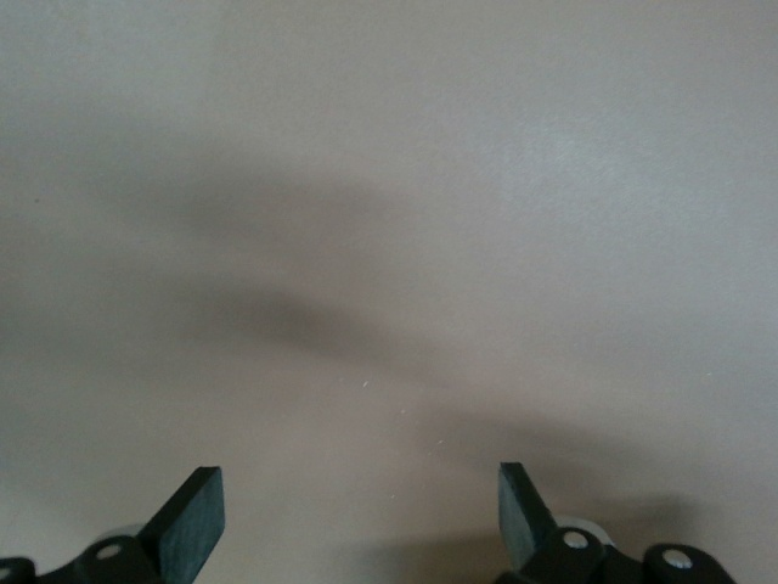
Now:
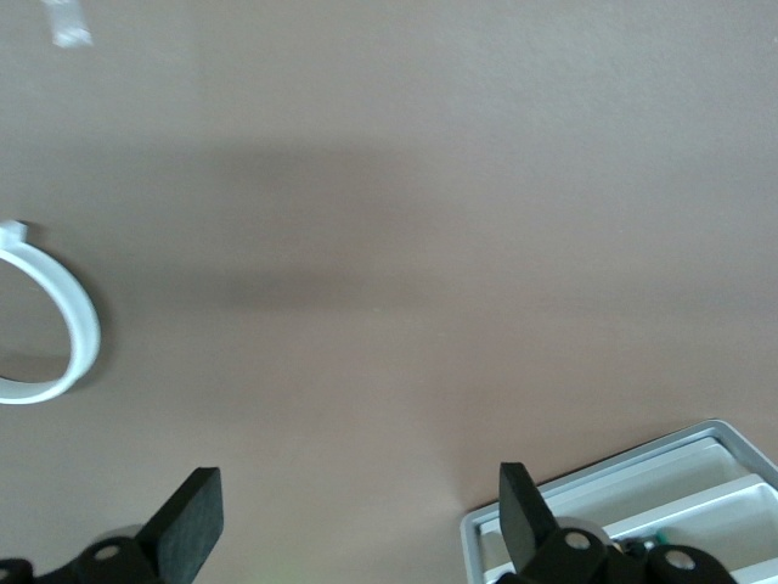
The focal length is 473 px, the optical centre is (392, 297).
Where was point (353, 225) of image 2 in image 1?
[379, 268]
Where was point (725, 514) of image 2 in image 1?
out of view
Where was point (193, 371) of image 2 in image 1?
[79, 400]
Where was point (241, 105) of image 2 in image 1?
[284, 56]
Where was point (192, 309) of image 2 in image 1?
[109, 313]
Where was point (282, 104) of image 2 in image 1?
[342, 74]
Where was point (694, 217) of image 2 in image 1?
out of view
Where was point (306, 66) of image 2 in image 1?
[393, 36]
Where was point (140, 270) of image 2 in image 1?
[50, 235]
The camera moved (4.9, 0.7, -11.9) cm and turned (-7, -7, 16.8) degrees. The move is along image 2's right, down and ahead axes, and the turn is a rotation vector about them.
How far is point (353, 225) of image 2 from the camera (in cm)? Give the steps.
In image 1: (379, 268)
Lens distortion: small
Without the rotation = (379, 268) rotated by (7, 7, -16.8) degrees = (420, 206)
Parallax in x = 420 - 353 = 67 px
Pixels from centre = 420 - 392 = 28 px
Depth = (focal length * move right - pixels from centre * move ahead) / parallax = (473 * 4.9 - 28 * (-11.9)) / 67 = (2317.7 - (-333.2)) / 67 = 2650.9 / 67 = 39.6 cm
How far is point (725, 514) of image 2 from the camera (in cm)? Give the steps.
In image 1: out of view, so can't triangulate
Estimated depth ≈ 38.4 cm
